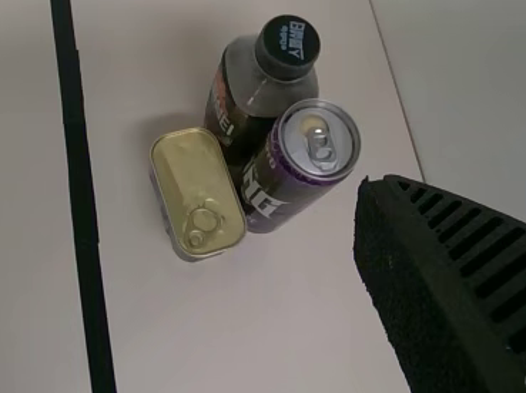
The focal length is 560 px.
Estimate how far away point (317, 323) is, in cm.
46.3
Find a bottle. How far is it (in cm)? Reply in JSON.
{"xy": [235, 103], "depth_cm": 39.0}
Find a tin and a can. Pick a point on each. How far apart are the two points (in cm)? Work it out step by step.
Tin: pixel (197, 190), depth ≈ 43.5 cm
Can: pixel (302, 164), depth ≈ 34.5 cm
Offset in the image plane ≈ 6.9 cm
Depth offset = 43.5 − 34.5 = 9.0 cm
Distance = √(offset in the image plane² + depth offset²) = √(6.9² + 9.0²) = 11.3 cm
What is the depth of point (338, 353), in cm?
45.8
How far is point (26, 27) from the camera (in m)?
0.510
